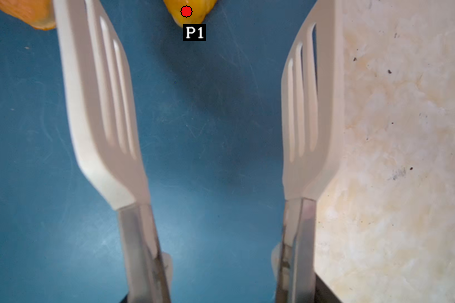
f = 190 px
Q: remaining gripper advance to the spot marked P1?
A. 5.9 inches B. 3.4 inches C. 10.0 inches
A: B
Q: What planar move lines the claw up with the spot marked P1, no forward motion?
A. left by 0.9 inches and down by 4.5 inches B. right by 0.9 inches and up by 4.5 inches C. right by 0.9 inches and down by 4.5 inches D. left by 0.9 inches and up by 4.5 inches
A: D
